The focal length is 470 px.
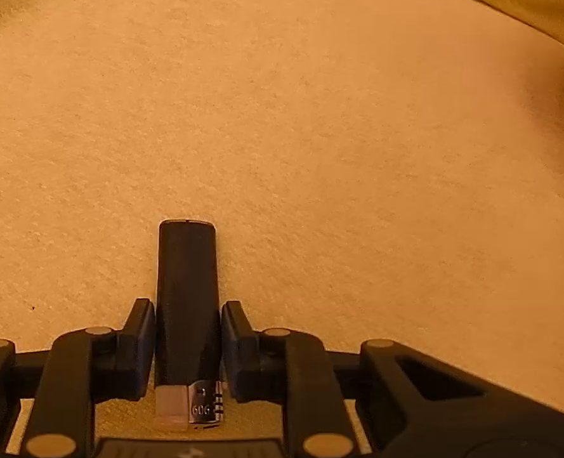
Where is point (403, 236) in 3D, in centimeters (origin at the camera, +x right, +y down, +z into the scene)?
(5.8, 0.4, 22.1)

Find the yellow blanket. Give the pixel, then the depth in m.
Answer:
(140,78), 0.251 m

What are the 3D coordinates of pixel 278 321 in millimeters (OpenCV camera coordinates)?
(-1, 36, 187)

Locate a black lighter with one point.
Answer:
(188, 275)

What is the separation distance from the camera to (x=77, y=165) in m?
0.209

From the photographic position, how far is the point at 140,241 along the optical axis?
195mm

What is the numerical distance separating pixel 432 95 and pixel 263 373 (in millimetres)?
238

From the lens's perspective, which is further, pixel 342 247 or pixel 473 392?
pixel 342 247

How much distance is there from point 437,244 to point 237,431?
128 millimetres

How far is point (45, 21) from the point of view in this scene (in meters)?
0.268

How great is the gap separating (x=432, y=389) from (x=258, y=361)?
40 millimetres

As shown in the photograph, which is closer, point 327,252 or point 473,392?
point 473,392

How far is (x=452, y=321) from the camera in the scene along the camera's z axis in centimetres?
20.0

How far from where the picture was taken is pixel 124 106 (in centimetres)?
23.7

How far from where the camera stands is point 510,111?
11.56 inches

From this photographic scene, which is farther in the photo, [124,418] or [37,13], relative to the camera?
[37,13]

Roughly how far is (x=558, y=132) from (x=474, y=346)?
0.622ft

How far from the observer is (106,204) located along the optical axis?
20.1 centimetres

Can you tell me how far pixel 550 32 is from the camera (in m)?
0.387
